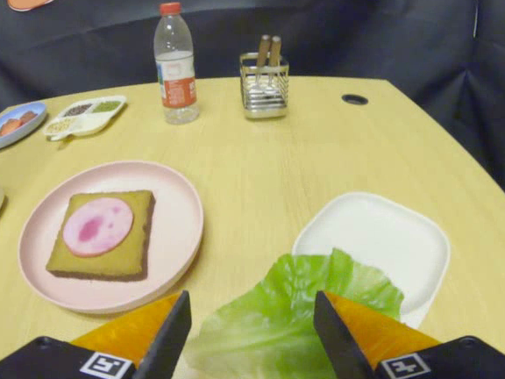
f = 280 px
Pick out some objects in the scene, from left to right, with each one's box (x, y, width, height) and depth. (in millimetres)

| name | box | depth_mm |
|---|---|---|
| pink plate | [18, 161, 185, 153] | 256 |
| white divided tray | [44, 96, 82, 45] | 464 |
| pink ham slice | [62, 197, 71, 60] | 239 |
| clear plastic bottle | [153, 3, 46, 121] | 371 |
| metal wire basket | [239, 53, 50, 65] | 455 |

